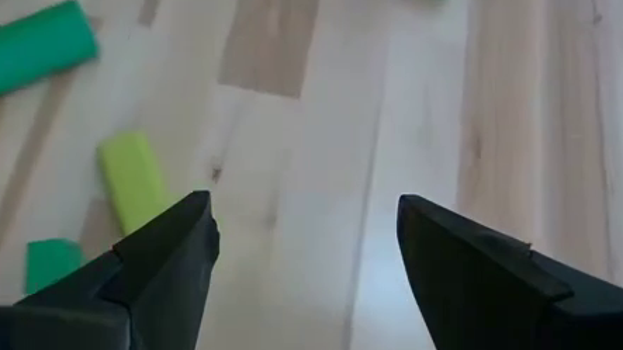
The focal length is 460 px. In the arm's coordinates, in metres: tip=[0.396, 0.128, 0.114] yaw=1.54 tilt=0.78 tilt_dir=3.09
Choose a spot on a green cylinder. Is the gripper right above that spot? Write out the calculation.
Green cylinder: pixel (28, 51)
Spot straight below the gripper: (284, 272)
Offset right in the image ≈ -0.126 m
Offset up in the image ≈ 0.100 m
Image right, in the arm's axes = (cos(yaw), sin(yaw)) = (cos(1.54), sin(1.54)) = (0.031, 1.000)
Image up, in the arm's axes = (-sin(yaw), cos(yaw)) = (-1.000, 0.031)
Move = offset right · image right + offset up · image up = -0.126 · (0.031, 1.000) + 0.100 · (-1.000, 0.031) = (-0.104, -0.123) m
New position = tip + move = (0.396, 0.128) + (-0.104, -0.123) = (0.292, 0.005) m
Distance to move = √((-0.104)² + (-0.123)²) = 0.161 m
Lined up (within 0.02 m)? 0.161 ≥ 0.02, so no
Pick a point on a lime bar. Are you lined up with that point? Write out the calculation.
Lime bar: pixel (131, 179)
Spot straight below the gripper: (284, 272)
Offset right in the image ≈ -0.071 m
Offset up in the image ≈ 0.040 m
Image right, in the arm's axes = (cos(yaw), sin(yaw)) = (cos(1.54), sin(1.54)) = (0.031, 1.000)
Image up, in the arm's axes = (-sin(yaw), cos(yaw)) = (-1.000, 0.031)
Move = offset right · image right + offset up · image up = -0.071 · (0.031, 1.000) + 0.040 · (-1.000, 0.031) = (-0.042, -0.070) m
New position = tip + move = (0.396, 0.128) + (-0.042, -0.070) = (0.354, 0.058) m
Distance to move = √((-0.042)² + (-0.070)²) = 0.082 m
Lined up (within 0.02 m)? 0.082 ≥ 0.02, so no
